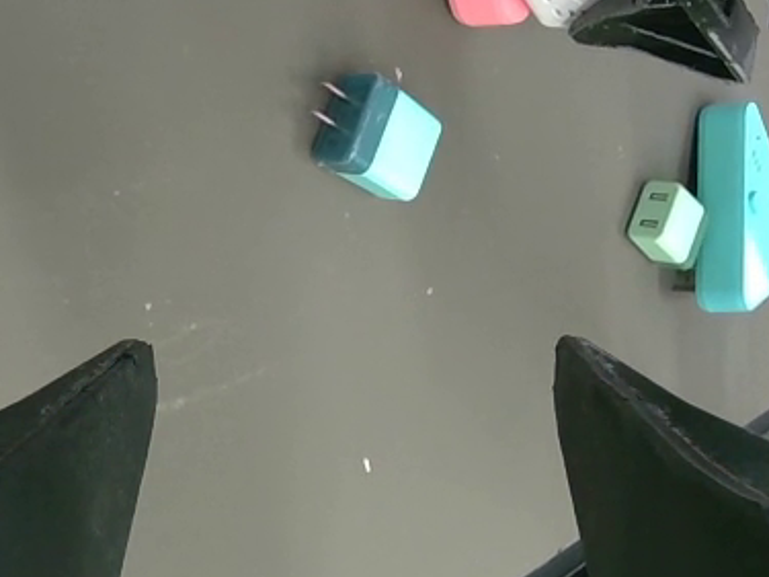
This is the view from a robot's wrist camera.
Question: Would you say the teal plug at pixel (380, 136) sits to the right of the claw? (Y/N)
Answer: Y

Question: Does a 30cm forward stroke of the gripper leave the fingertips short of the teal plug? (Y/N)
Answer: N

